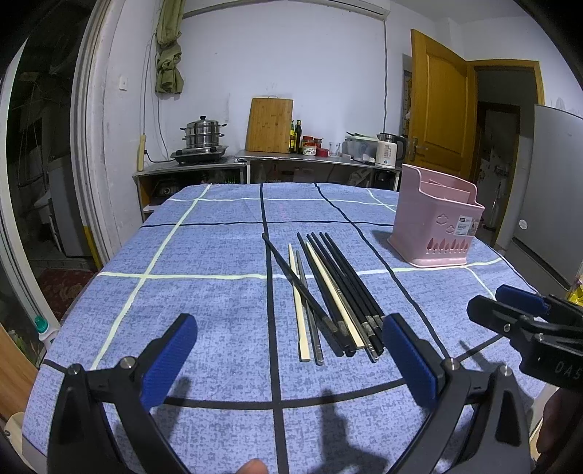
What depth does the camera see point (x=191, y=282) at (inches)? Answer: ~9.5 in.
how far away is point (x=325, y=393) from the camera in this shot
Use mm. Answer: ~140 mm.
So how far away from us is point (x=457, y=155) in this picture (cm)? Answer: ~139.7 cm.
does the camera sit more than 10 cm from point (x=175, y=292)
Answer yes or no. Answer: Yes.
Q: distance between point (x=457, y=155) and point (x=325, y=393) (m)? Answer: ~2.118 m.
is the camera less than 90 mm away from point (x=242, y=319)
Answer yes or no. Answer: No.
